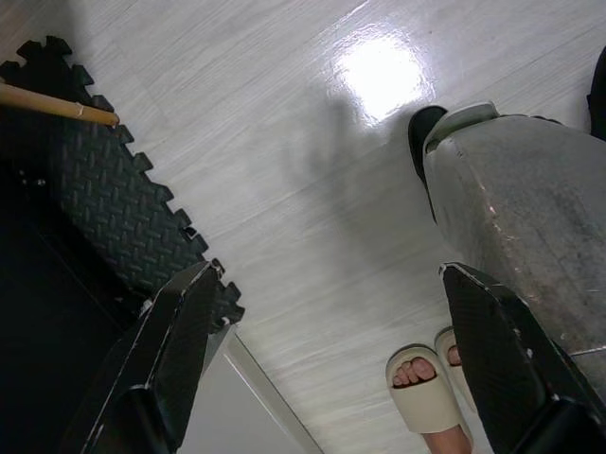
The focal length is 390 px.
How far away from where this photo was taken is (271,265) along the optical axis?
67.9 centimetres

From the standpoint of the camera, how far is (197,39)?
1.899 feet

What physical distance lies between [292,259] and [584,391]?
2.004 feet

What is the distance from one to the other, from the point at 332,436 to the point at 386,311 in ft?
1.001

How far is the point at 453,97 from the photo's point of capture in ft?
1.822

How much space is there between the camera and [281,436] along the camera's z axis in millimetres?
714

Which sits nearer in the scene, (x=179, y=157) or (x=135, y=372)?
(x=135, y=372)

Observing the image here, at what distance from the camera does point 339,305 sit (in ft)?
2.255

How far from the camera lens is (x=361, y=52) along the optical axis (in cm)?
55.6

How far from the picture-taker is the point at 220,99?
1.971 feet

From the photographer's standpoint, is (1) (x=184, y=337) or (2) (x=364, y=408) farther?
(2) (x=364, y=408)

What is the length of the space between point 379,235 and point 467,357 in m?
0.546

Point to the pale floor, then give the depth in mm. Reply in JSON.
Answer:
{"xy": [285, 143], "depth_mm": 609}

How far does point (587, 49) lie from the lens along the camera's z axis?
0.516m

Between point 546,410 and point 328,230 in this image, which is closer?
point 546,410

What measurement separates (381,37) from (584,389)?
1.866 feet

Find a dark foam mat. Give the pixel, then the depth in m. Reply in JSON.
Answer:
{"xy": [104, 209], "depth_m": 0.667}

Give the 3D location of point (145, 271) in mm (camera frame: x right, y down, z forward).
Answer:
(-291, 83, 698)

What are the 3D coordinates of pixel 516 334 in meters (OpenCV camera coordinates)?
(0.041, 0.021, 0.074)
